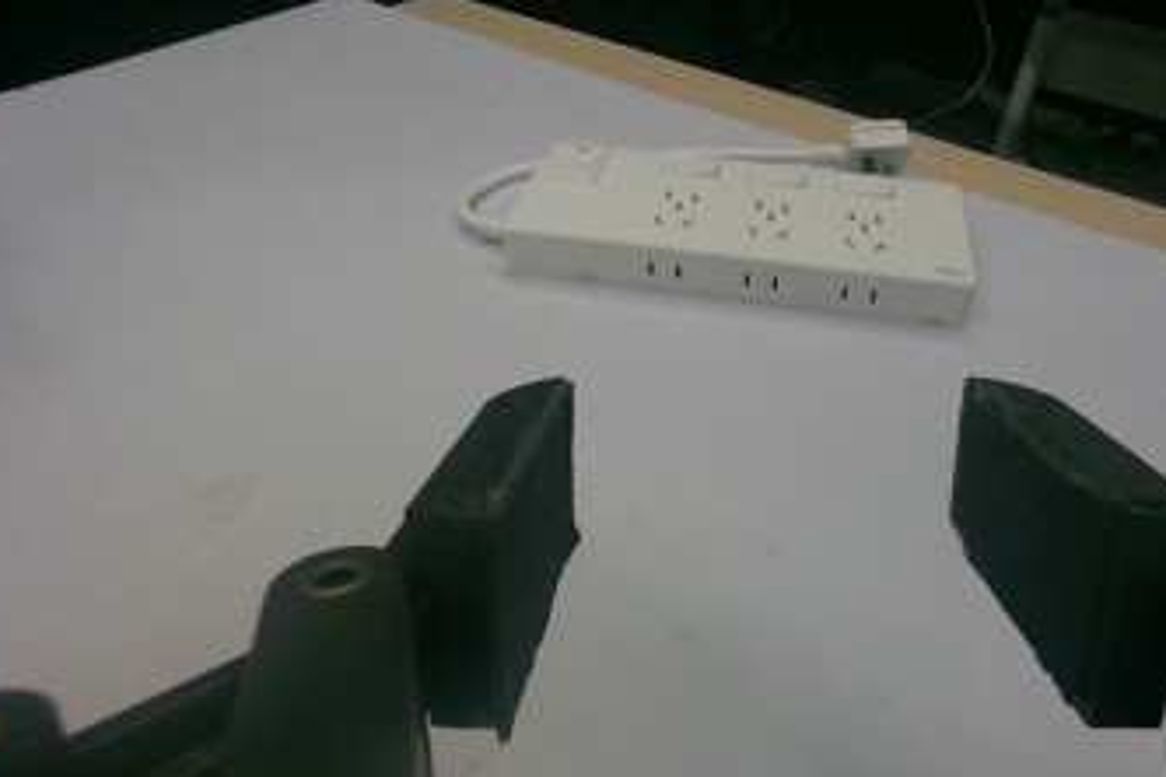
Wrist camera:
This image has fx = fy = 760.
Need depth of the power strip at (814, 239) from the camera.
about 0.345m
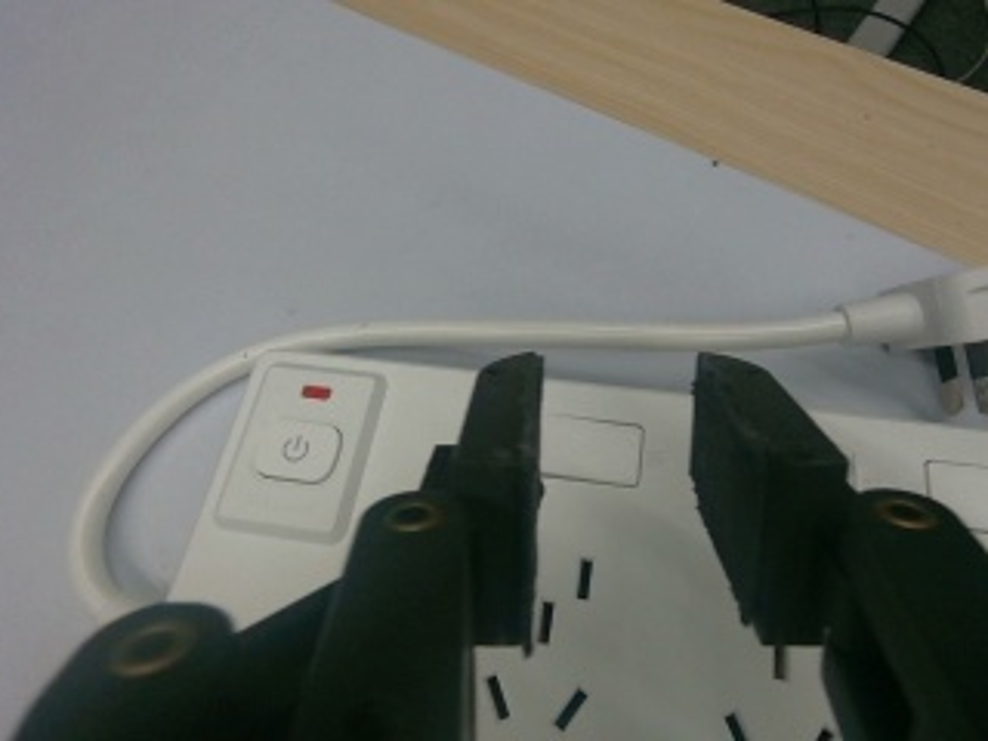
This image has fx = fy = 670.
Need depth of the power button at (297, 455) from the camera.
about 0.144m
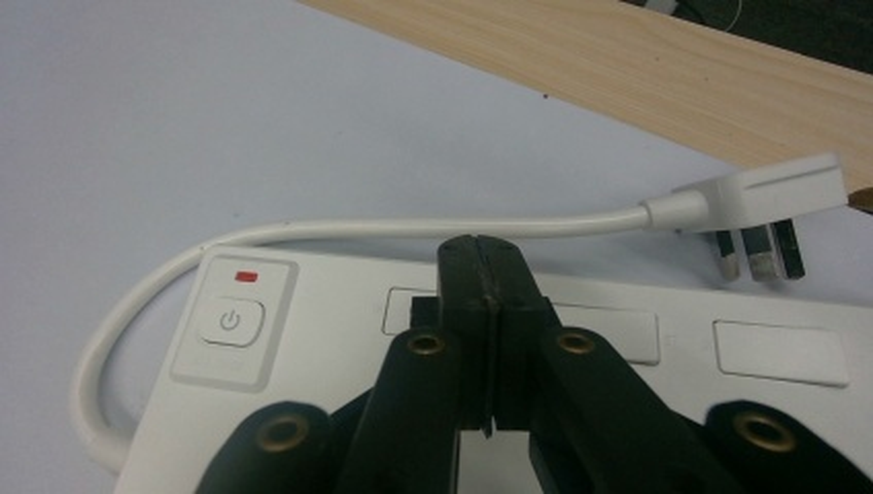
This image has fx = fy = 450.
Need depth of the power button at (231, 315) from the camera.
about 0.129m
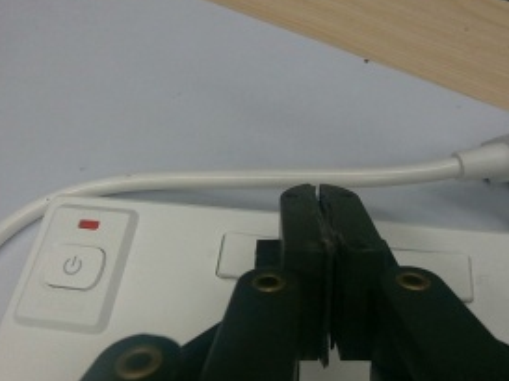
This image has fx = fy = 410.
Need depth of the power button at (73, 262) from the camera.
about 0.124m
